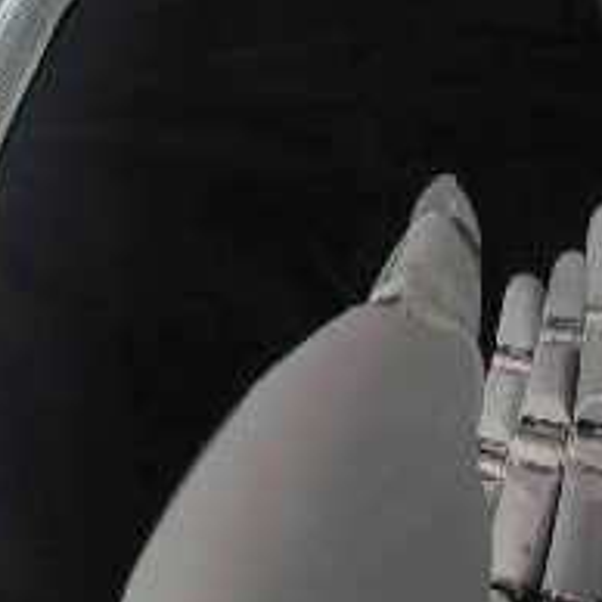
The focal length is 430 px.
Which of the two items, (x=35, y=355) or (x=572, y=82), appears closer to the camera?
(x=572, y=82)

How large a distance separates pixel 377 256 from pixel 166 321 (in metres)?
0.430

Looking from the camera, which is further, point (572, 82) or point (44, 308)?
point (44, 308)

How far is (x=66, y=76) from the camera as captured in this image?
145.1 cm

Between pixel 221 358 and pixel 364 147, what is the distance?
0.435 meters

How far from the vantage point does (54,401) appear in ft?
2.870

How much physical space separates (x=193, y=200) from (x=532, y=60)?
0.793m

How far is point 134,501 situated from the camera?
0.724 m

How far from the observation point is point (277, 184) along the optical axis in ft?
2.890

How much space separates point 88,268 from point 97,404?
29.5 cm

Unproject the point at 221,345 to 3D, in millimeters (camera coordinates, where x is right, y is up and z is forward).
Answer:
(-146, -64, 781)

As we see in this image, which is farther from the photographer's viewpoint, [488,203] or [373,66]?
[373,66]

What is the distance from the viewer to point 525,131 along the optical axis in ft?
2.417

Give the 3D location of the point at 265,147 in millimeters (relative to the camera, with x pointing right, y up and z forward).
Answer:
(-84, 272, 935)

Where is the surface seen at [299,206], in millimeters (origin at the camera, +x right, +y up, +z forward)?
(-5, 150, 840)

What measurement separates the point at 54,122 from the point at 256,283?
1.063m

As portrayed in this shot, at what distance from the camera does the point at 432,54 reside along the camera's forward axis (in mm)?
890

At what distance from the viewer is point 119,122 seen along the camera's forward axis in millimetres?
1181

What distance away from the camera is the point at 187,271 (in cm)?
87.4

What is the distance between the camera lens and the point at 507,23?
0.863 metres

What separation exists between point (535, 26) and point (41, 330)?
1323mm
